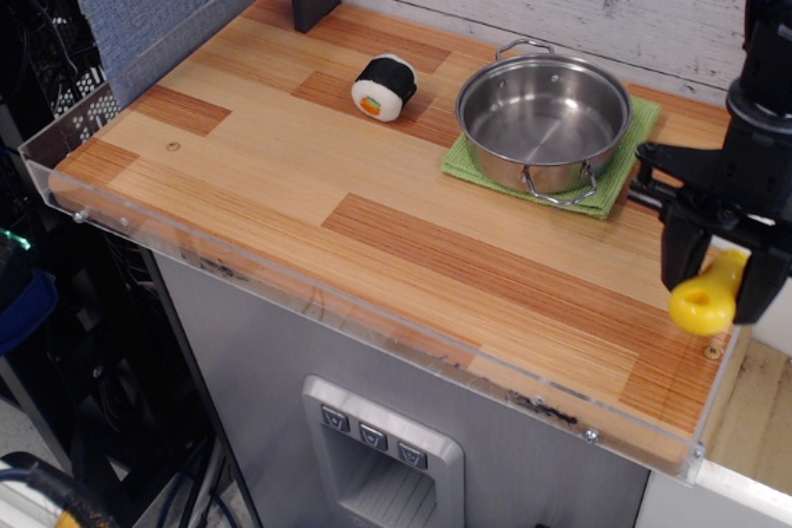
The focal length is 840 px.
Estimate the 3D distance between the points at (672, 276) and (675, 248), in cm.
1.8
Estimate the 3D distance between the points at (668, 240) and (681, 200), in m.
0.02
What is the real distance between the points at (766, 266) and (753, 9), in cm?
10.9
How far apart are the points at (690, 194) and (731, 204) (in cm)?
2.3
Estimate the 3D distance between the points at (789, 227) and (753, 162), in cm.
3.9
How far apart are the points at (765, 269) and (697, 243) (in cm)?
3.4
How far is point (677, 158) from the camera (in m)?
0.37
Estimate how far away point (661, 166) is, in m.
0.36
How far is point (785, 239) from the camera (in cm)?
35.0
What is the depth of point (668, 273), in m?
0.39
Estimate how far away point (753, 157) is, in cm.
33.1
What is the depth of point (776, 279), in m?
0.35
